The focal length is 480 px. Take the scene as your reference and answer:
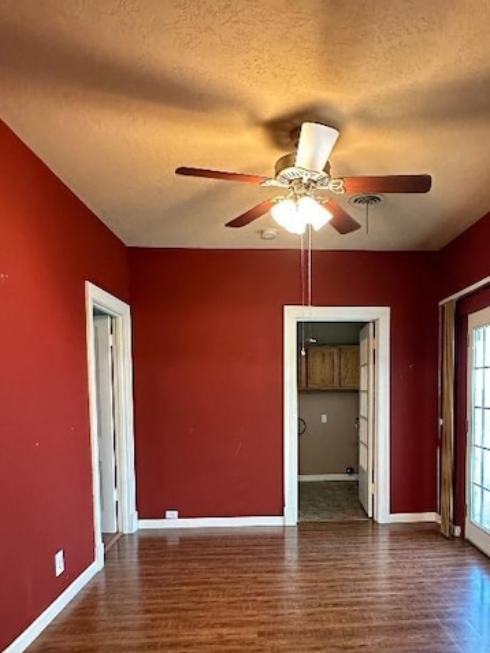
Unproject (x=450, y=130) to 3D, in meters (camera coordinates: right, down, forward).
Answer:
(1.10, -1.00, 2.70)

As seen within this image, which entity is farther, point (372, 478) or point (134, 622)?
point (372, 478)

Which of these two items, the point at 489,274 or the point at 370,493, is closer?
the point at 489,274

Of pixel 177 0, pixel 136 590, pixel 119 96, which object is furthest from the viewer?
pixel 136 590

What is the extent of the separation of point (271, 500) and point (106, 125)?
3424mm

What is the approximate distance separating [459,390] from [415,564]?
168cm

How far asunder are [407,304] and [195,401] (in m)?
2.32

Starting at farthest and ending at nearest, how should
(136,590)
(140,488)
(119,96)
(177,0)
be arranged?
(140,488), (136,590), (119,96), (177,0)

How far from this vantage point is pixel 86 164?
3253mm

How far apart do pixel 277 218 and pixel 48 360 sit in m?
1.60

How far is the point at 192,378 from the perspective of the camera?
480 centimetres

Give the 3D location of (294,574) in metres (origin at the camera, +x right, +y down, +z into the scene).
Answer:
(0.37, 1.85, 3.31)

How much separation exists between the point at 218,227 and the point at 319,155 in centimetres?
188

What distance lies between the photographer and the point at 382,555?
11.9 feet

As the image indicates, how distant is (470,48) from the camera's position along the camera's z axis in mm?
2103

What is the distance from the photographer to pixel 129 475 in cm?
459

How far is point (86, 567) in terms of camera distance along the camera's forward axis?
3.40 metres

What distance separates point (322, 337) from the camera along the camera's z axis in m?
7.01

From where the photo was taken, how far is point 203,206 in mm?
3819

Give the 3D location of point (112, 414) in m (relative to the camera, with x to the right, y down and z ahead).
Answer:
(-1.21, 0.86, 4.60)

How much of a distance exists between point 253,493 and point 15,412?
266cm

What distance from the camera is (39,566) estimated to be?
2733mm

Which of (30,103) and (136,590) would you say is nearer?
(30,103)
